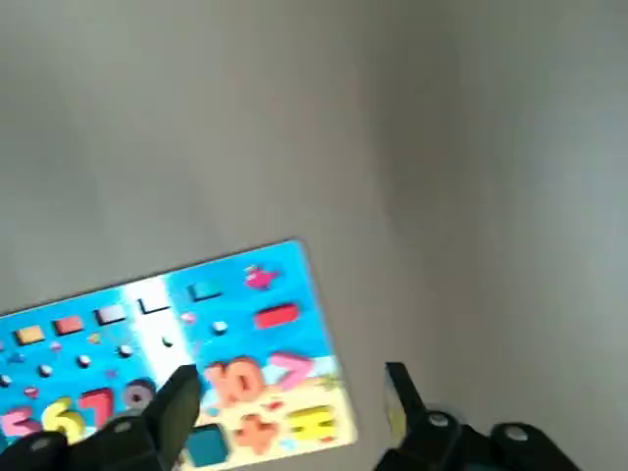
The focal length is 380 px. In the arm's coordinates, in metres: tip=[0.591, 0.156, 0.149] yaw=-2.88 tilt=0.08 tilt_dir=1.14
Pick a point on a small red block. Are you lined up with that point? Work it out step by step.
Small red block: at (282, 314)
Spot straight below the gripper: (314, 274)
Gap right in the picture ≈ -0.026 m
Gap up in the picture ≈ -0.032 m
Picture right, in the arm's axes = (cos(yaw), sin(yaw)) = (cos(-2.88), sin(-2.88)) = (-0.966, -0.259)
Picture up, in the arm's axes = (-sin(yaw), cos(yaw)) = (0.259, -0.966)
Move = gap right × picture right + gap up × picture up = -0.026 × (-0.966, -0.259) + (-0.032) × (0.259, -0.966) = (0.017, 0.038) m
Goal = tip + move = (0.591, 0.156) + (0.017, 0.038) = (0.608, 0.194) m
Length of the move = √(0.017² + 0.038²) = 0.042 m
Lined up (within 0.02 m)? 0.042 ≥ 0.02, so no
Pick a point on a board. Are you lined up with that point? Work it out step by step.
Board: at (85, 358)
Spot straight below the gripper: (314, 274)
Gap right in the picture ≈ -0.195 m
Gap up in the picture ≈ -0.075 m
Picture right, in the arm's axes = (cos(yaw), sin(yaw)) = (cos(-2.88), sin(-2.88)) = (-0.966, -0.259)
Picture up, in the arm's axes = (-sin(yaw), cos(yaw)) = (0.259, -0.966)
Move = gap right × picture right + gap up × picture up = -0.195 × (-0.966, -0.259) + (-0.075) × (0.259, -0.966) = (0.169, 0.123) m
Goal = tip + move = (0.591, 0.156) + (0.169, 0.123) = (0.760, 0.279) m
Length of the move = √(0.169² + 0.123²) = 0.209 m
Lined up (within 0.02 m)? 0.209 ≥ 0.02, so no
